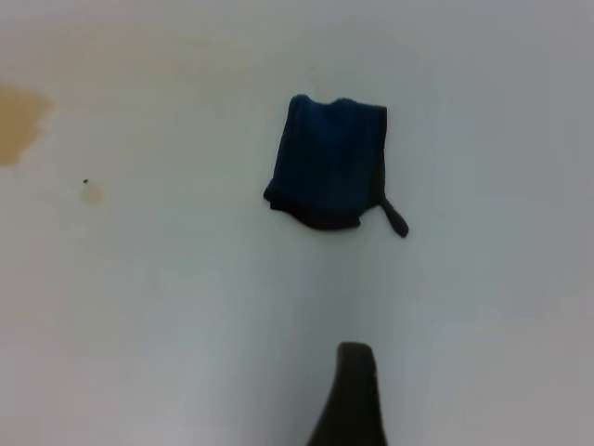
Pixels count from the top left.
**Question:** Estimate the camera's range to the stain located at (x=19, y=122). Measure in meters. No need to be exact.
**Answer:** About 0.53 meters.

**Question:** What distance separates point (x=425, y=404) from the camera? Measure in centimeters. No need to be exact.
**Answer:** 49 centimeters or so.

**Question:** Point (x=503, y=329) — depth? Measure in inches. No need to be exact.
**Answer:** Maybe 21 inches.

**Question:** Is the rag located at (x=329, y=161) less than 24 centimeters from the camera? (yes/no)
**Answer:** no

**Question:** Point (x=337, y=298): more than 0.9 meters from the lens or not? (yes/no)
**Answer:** no

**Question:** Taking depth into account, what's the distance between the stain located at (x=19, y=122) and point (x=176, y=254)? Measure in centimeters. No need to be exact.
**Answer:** 19 centimeters

